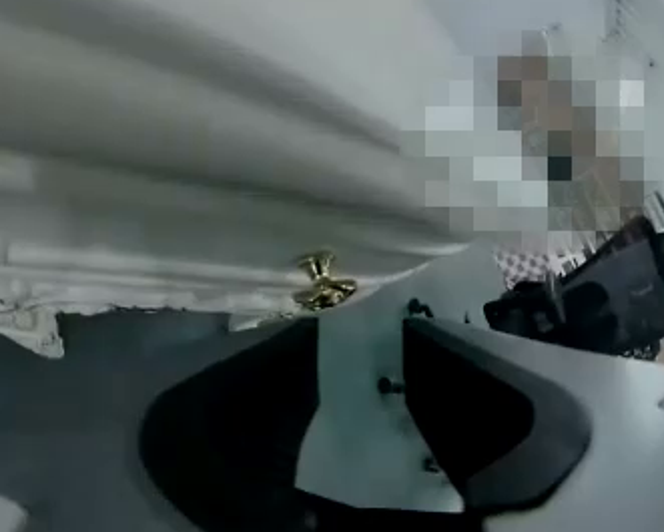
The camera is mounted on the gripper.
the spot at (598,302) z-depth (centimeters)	95.6
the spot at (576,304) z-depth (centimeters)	99.7
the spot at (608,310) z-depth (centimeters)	94.6
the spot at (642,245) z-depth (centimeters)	82.0
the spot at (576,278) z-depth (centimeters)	97.2
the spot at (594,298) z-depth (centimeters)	96.0
